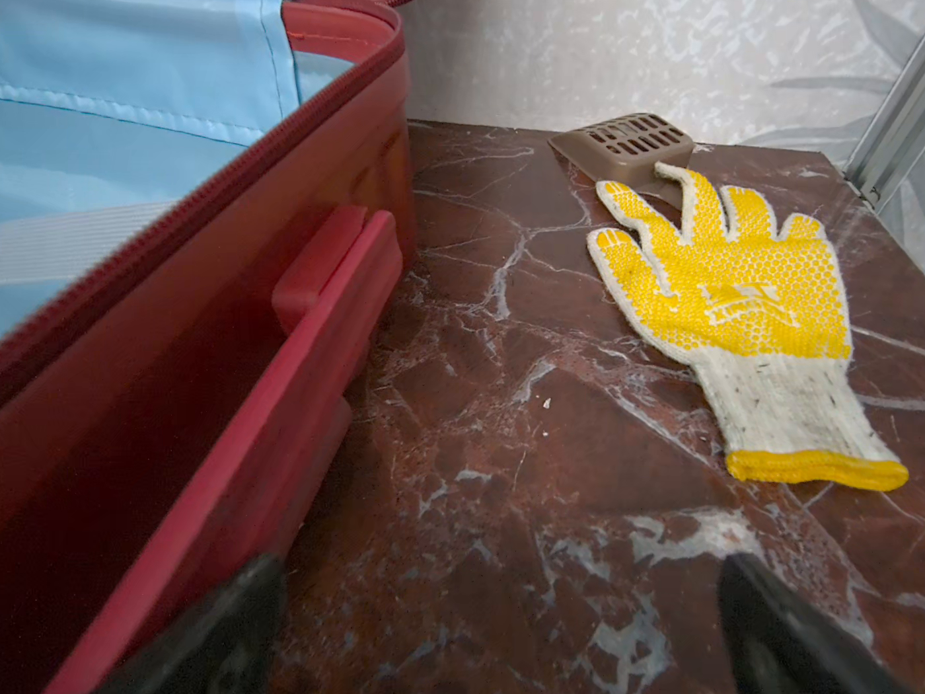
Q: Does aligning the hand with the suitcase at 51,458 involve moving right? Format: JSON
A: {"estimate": false}
